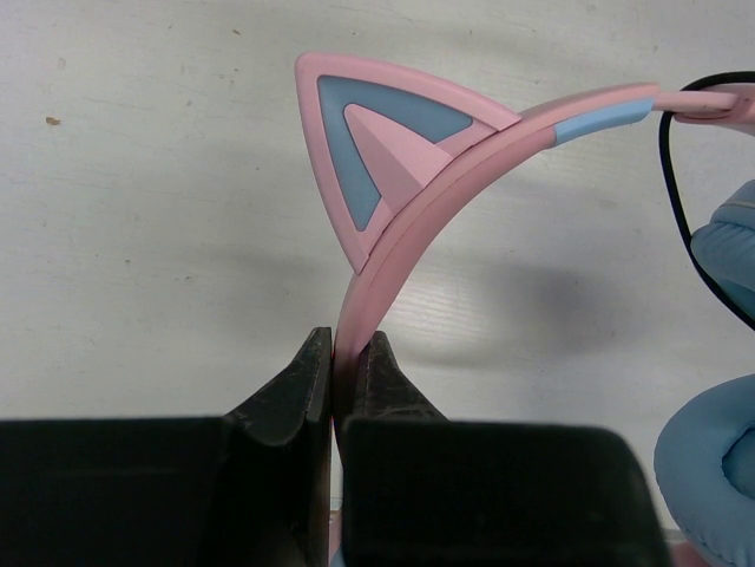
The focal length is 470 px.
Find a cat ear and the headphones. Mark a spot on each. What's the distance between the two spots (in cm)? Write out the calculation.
Cat ear: at (386, 124), depth ≈ 10.7 cm
Headphones: at (405, 144), depth ≈ 10.8 cm
Gap in the image plane ≈ 0.6 cm
Depth gap = 10.8 - 10.7 = 0.1 cm
Total distance = sqrt(gap in the image plane^2 + depth gap^2) = sqrt(0.6^2 + 0.1^2) = 0.6 cm
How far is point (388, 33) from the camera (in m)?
0.234
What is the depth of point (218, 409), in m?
0.281
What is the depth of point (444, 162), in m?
0.109
